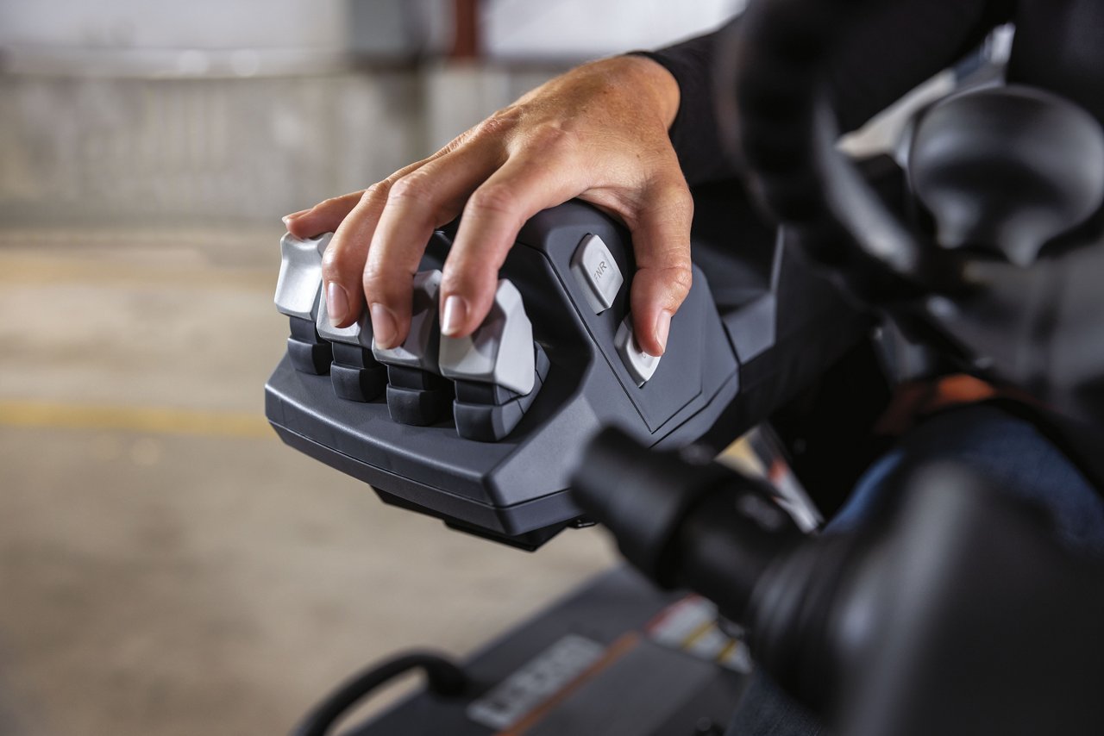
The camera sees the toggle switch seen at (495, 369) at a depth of 573 millimeters.
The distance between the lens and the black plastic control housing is 609 millimeters.
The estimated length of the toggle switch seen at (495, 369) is 63 millimeters.
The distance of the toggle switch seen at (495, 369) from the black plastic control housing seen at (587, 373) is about 52 millimeters.
